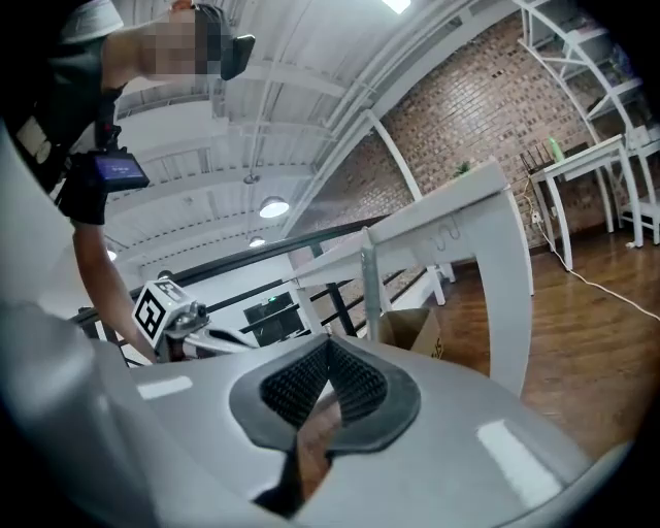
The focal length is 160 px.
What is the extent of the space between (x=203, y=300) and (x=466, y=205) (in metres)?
6.379

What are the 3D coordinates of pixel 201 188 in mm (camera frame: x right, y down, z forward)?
(-2101, -1192, 1977)

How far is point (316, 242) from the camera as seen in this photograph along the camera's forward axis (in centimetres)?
104.9

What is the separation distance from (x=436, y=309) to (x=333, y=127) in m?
2.725

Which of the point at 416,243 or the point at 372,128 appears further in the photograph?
the point at 372,128

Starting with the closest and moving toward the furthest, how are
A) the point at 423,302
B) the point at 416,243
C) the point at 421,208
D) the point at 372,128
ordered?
the point at 421,208 < the point at 416,243 < the point at 423,302 < the point at 372,128

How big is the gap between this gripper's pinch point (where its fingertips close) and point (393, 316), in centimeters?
92.9

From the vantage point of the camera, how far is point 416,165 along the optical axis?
5.340 ft

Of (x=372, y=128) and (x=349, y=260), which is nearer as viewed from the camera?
(x=349, y=260)

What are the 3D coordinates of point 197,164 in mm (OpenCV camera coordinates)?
(-2118, -1543, 1792)

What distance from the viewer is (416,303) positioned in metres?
1.323

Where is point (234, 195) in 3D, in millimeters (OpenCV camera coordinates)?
(-2218, -1524, 3127)

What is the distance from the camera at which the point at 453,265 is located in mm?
1630

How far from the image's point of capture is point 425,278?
1.601m

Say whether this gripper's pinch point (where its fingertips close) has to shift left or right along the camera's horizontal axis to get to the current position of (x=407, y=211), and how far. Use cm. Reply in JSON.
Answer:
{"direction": "right", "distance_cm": 9.0}

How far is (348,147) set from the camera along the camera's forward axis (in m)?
2.297

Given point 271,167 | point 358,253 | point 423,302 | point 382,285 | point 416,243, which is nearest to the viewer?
point 416,243

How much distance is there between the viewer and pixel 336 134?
204.1 centimetres

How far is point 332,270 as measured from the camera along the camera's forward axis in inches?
14.89

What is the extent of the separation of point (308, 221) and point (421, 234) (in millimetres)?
4217

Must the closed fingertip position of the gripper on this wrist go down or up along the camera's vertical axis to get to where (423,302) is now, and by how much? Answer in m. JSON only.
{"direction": "down", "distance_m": 0.354}

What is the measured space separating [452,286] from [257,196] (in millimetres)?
4302

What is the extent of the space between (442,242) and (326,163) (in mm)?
3138

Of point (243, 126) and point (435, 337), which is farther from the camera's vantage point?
point (243, 126)

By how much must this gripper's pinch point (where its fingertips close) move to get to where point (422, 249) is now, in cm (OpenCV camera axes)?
(11.8, -6.8, 6.6)

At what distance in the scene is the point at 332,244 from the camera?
3.598m

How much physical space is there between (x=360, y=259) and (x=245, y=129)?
2303mm
